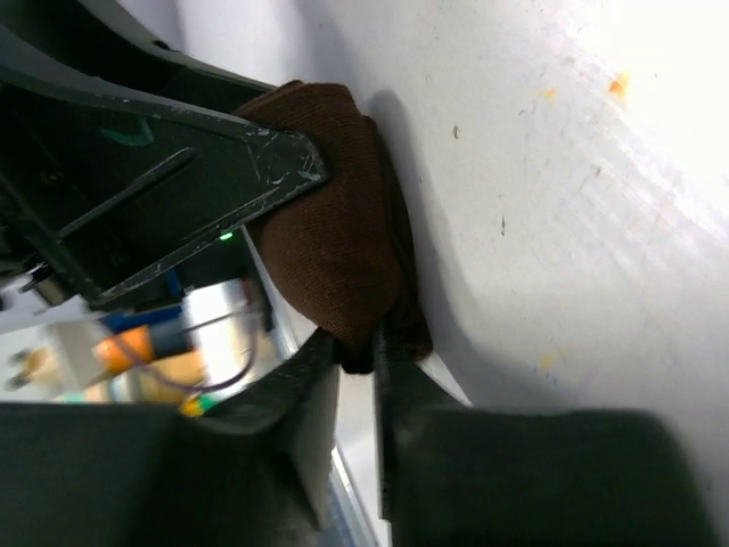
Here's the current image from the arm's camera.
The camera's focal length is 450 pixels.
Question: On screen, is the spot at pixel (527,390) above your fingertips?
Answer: no

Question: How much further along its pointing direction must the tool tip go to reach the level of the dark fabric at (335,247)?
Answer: 0.005 metres

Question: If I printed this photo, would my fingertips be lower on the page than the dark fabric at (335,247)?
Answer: yes

